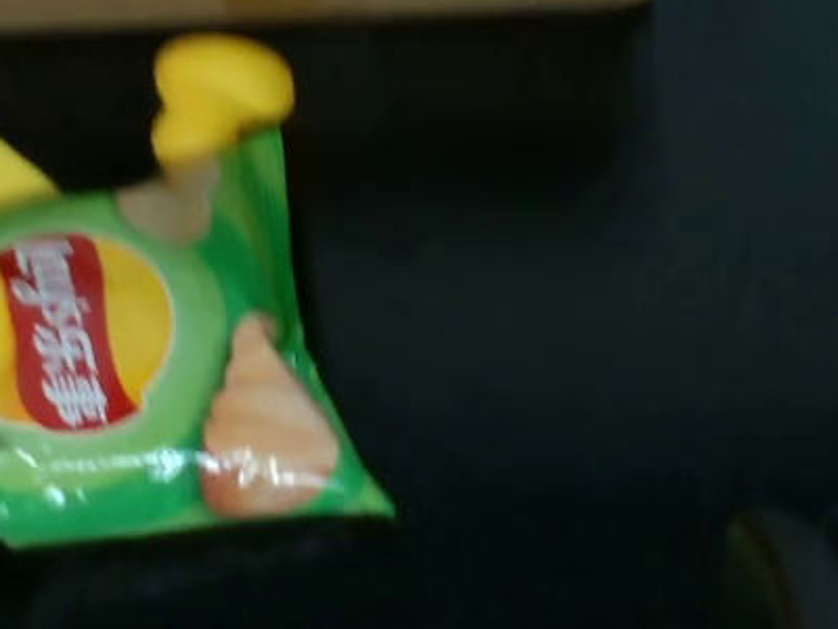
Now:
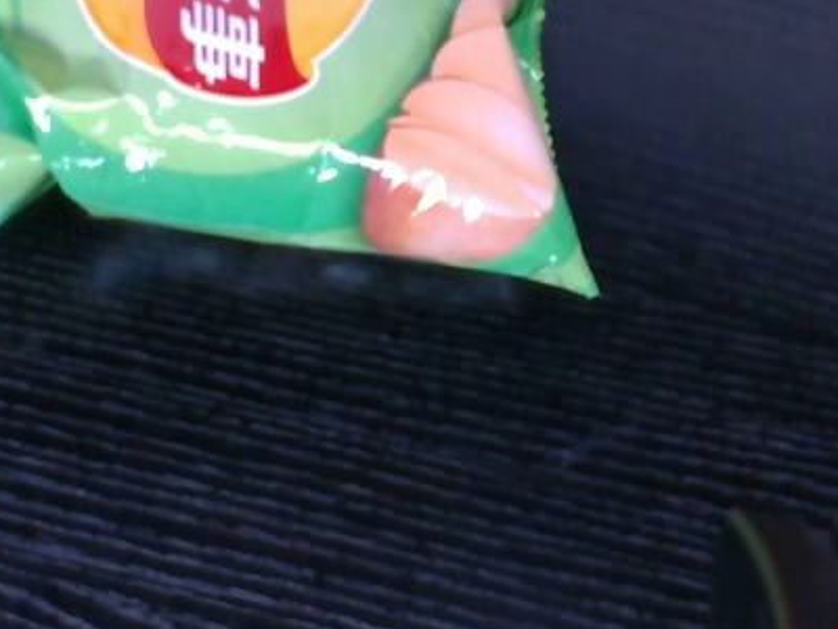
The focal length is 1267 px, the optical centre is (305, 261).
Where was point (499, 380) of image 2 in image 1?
[351, 602]
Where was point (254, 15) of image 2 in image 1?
[93, 374]
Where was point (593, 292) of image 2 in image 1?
[392, 510]
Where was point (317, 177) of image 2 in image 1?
[163, 474]
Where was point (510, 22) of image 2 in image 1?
[274, 338]
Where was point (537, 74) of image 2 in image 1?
[311, 371]
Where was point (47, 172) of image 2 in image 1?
out of view
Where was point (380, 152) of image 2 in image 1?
[203, 445]
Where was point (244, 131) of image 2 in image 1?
[103, 453]
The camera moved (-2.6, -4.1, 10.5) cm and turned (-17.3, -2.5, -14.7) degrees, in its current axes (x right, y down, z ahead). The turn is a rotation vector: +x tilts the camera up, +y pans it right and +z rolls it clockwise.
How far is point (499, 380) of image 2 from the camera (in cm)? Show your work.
Match in image 1: (351, 602)
Lens distortion: small
With the camera's turn undone = (351, 602) rotated by (17.3, 2.5, 14.7) degrees = (367, 223)
Disparity in y = 223 − 380 = -157 px
Pixels from centre = 223 − 261 = -38 px
Depth = (focal length × move down − pixels from centre × move ahead) ÷ disparity = (1267 × (-4.1) − (-38) × 10.5) ÷ (-157) = (-5194.7 − (-399)) ÷ (-157) = -4795.7 ÷ (-157) = 30.5 cm
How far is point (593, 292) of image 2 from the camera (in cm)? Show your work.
Match in image 1: (392, 510)
Lens distortion: small
With the camera's turn undone = (392, 510) rotated by (17.3, 2.5, 14.7) degrees = (429, 149)
Disparity in x = 429 − 593 = -164 px
Pixels from centre = 429 − 305 = 124 px
Depth = (focal length × move right − pixels from centre × move ahead) ÷ disparity = (1267 × (-2.6) − 124 × 10.5) ÷ (-164) = (-3294.2 − 1302) ÷ (-164) = -4596.2 ÷ (-164) = 28.0 cm
